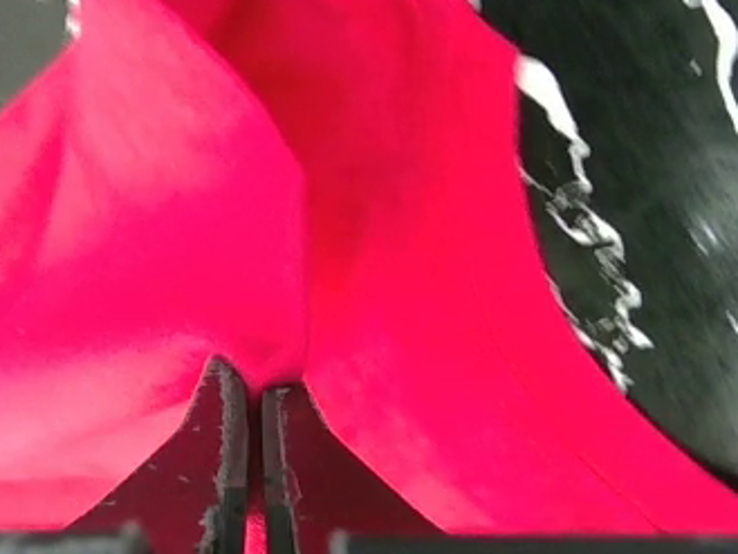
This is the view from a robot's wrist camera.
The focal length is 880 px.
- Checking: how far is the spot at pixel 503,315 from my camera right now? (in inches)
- approx. 9.8 inches
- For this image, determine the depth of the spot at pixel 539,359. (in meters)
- approx. 0.251 meters
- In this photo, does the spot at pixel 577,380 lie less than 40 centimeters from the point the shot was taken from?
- yes
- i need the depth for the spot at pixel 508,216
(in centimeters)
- approx. 24.6 centimeters
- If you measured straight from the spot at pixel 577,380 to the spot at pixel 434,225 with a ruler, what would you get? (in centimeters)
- approx. 5.9 centimeters
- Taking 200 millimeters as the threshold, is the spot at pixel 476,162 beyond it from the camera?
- yes
